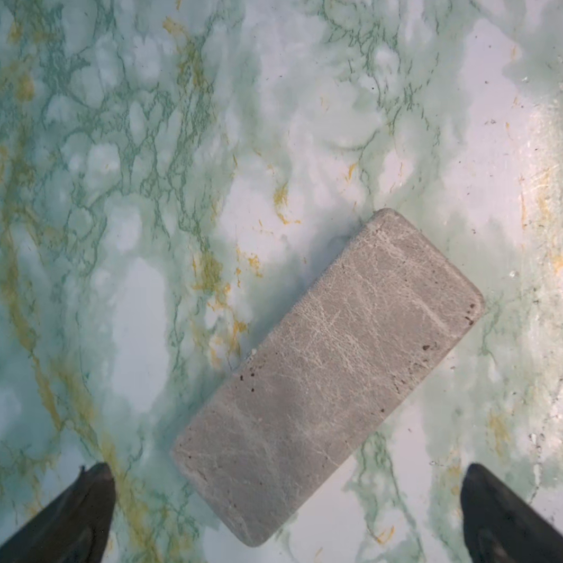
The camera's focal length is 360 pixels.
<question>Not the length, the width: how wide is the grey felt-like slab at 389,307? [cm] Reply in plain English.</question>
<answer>The width of the grey felt-like slab at 389,307 is 6.5 centimetres.</answer>
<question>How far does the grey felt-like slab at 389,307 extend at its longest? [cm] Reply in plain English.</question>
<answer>Judging from the image, the grey felt-like slab at 389,307 is about 16.0 centimetres long.</answer>
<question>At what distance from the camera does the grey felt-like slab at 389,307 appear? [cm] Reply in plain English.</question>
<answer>In this image, the depth of the grey felt-like slab at 389,307 is roughly 16.6 centimetres.</answer>
